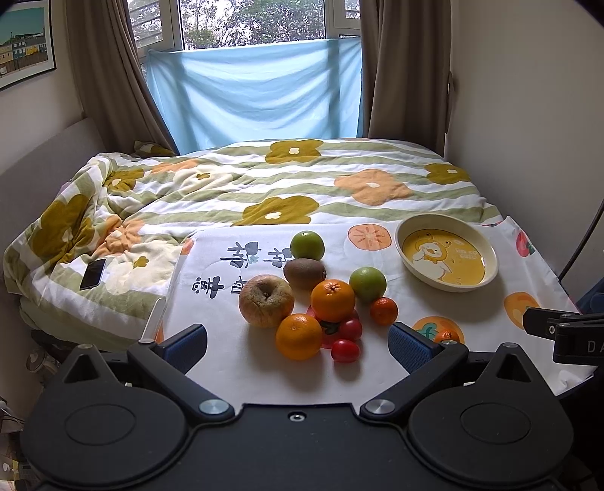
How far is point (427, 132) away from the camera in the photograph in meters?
1.462

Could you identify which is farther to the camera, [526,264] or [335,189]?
[335,189]

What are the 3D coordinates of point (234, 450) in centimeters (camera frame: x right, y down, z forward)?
(-1.3, 3.9, 4.8)

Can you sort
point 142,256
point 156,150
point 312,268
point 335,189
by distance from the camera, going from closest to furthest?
point 312,268
point 142,256
point 335,189
point 156,150

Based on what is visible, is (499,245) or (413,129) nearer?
(499,245)

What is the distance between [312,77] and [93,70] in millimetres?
1380

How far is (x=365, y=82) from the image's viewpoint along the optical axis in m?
1.355

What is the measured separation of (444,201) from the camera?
0.931m

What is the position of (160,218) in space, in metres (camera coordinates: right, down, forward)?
(-0.521, -0.164, 0.974)

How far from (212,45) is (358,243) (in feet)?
5.192

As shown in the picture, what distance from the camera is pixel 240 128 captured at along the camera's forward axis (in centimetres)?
160.4

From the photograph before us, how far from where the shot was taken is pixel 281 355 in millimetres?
352

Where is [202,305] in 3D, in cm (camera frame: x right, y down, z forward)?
(-14.7, 6.7, 41.6)

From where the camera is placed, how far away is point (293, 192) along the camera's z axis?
1.008 meters

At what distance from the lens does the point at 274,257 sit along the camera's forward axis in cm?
49.1

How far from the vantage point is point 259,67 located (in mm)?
1362

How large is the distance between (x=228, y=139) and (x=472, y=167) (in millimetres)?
1457

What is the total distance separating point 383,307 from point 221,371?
0.229 metres

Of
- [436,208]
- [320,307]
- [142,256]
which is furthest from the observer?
[436,208]

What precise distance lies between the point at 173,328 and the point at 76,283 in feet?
1.979

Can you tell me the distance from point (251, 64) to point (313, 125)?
21.81 inches

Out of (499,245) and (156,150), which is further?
(156,150)

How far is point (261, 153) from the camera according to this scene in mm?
1312
